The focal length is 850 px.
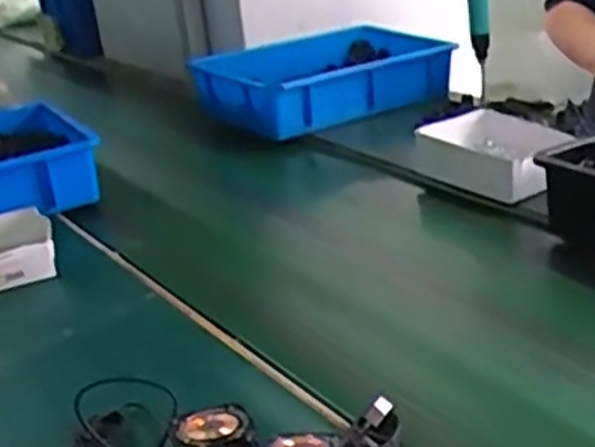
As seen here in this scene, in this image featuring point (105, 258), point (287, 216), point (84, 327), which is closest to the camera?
point (84, 327)

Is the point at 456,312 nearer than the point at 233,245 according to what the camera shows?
Yes

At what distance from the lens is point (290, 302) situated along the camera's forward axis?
4.416ft

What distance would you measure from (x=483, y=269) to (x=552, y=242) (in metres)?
0.15

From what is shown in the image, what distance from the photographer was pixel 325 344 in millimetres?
1330

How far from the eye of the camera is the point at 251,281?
136.0 centimetres

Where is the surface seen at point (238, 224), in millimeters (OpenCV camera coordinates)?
(-96, 1, 1401)

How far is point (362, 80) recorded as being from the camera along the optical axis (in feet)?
4.57

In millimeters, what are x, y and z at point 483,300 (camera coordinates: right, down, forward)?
(258, 108, 1182)

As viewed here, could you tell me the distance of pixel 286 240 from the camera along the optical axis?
1366 millimetres

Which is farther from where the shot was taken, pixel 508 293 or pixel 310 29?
pixel 310 29

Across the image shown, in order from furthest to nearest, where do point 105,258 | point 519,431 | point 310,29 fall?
point 310,29
point 105,258
point 519,431

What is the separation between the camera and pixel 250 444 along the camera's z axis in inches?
24.90

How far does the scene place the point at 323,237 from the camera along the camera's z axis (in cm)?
133.7

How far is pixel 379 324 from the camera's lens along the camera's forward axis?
1293mm

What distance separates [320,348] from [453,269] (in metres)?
0.26

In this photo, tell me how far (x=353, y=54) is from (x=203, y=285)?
55.4 cm

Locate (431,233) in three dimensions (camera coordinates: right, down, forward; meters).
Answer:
(0.187, 0.014, 1.181)

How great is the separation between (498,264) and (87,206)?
0.59 m

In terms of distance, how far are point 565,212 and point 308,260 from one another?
0.50 metres

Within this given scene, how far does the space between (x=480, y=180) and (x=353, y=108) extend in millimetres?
386

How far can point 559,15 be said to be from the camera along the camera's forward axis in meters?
1.47
